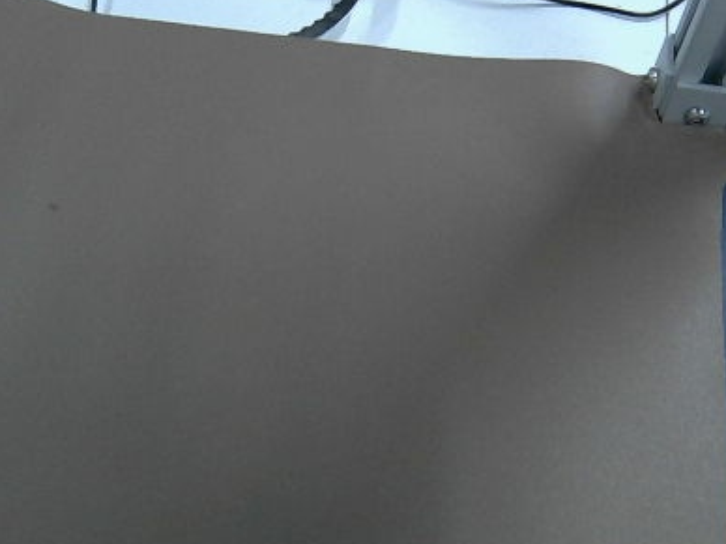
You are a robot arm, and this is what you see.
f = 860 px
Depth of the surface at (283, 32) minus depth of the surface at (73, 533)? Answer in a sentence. My estimate is 11.3 inches.
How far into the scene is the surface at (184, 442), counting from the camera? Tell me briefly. 11.9 inches, roughly.
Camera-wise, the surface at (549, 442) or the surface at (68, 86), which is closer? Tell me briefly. The surface at (549, 442), it seems.
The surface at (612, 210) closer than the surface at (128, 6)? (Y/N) Y
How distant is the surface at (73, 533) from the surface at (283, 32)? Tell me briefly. 14.9 inches or so.
